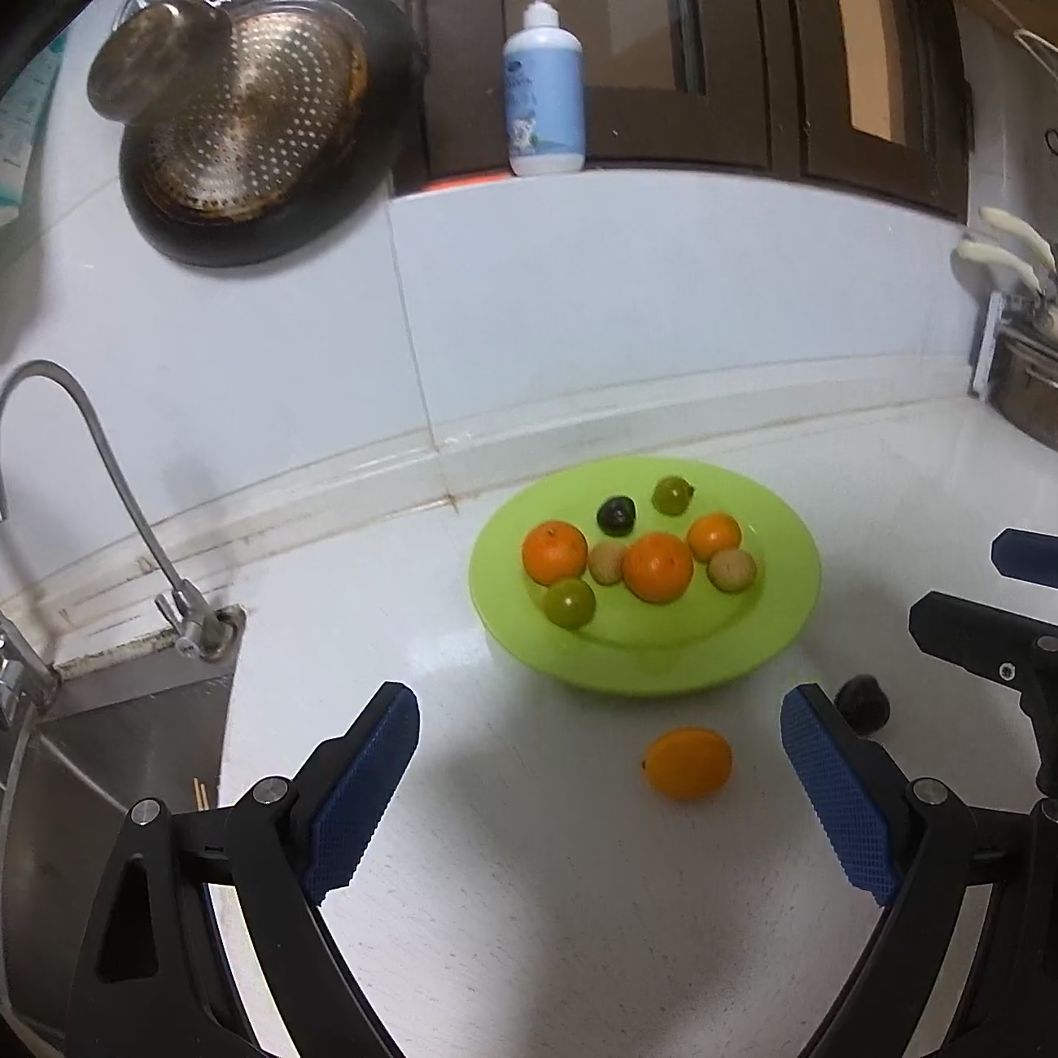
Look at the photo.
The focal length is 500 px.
After a quarter turn to the right, which edge would the curved faucet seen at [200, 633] be closer to, the bottom or top?
top

To shift the view from the soap bottle seen at [562, 141] toward the curved faucet, should the camera pan right or left?
left

